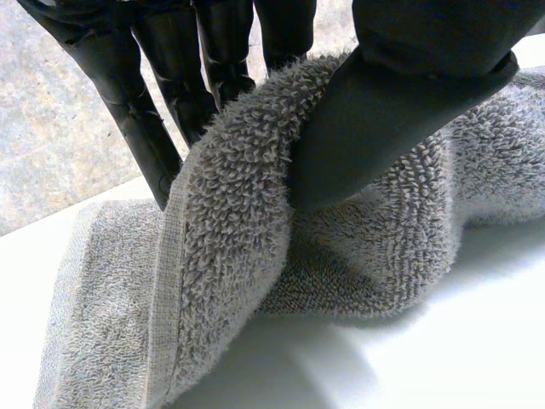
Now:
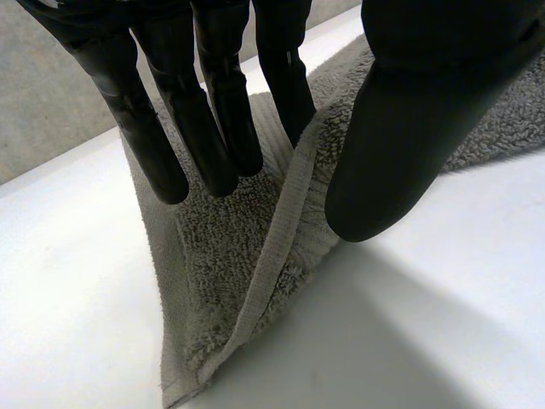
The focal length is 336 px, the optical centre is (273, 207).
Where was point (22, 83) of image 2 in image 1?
[18, 151]
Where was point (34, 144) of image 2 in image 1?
[21, 206]
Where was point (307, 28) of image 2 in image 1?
hidden
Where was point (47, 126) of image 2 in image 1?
[36, 190]
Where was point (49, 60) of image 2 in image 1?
[47, 131]
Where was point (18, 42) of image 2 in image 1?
[20, 114]
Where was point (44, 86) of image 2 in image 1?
[39, 153]
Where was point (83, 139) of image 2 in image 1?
[70, 203]
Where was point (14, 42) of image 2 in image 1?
[16, 114]
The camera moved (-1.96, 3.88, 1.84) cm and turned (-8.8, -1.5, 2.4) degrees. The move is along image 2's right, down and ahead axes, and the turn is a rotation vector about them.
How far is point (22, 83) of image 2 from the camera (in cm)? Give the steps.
In image 1: (18, 151)
Lens distortion: small
Without the rotation = (18, 151) rotated by (8.8, 1.5, -2.4) degrees = (20, 109)
Disparity in y = 109 − 83 = 26 px
Pixels from centre = 109 − 207 = -98 px
Depth = (focal length × move down − pixels from centre × move ahead) ÷ disparity = (336 × 3.88 − (-98) × 1.84) ÷ 26 = (1303.68 − (-180.32)) ÷ 26 = 1484 ÷ 26 = 57.1 cm
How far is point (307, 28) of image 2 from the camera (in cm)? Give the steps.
In image 1: hidden, so can't triangulate
Depth ≈ 74.1 cm
